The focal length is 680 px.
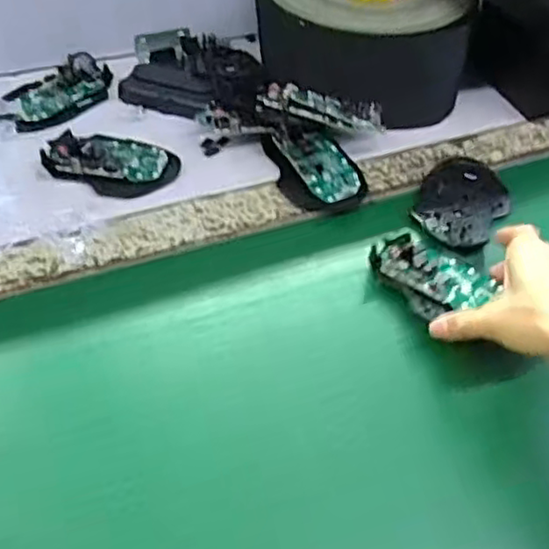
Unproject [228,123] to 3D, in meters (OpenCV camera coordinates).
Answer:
(-0.040, -0.133, 0.600)

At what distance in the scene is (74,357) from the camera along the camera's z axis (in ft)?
1.56

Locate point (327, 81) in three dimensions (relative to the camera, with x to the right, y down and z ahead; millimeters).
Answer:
(49, -178, 621)

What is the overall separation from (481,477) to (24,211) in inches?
15.77

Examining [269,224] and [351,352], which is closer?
[351,352]

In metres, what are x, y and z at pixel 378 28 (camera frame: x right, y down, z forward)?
(0.091, -0.216, 0.584)

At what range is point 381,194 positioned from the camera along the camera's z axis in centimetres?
58.0

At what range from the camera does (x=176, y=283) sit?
0.52 meters

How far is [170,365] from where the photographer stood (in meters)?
0.49

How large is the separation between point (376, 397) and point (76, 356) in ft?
0.68

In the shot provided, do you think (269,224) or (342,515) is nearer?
(342,515)

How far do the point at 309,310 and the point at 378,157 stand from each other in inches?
7.28

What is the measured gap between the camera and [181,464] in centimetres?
46.5

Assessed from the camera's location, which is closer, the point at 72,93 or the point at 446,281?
the point at 446,281

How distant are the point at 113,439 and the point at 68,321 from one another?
92mm

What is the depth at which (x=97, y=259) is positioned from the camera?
0.53m

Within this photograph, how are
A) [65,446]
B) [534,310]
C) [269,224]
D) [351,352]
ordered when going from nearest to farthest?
[534,310] → [65,446] → [351,352] → [269,224]

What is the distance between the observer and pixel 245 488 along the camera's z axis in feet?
1.53

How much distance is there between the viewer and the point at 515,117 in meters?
0.67

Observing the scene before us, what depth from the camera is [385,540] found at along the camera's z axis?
44.6cm

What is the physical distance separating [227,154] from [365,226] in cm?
14.8

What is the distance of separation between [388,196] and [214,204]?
0.484 ft

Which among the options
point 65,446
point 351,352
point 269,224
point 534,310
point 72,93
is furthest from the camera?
point 72,93
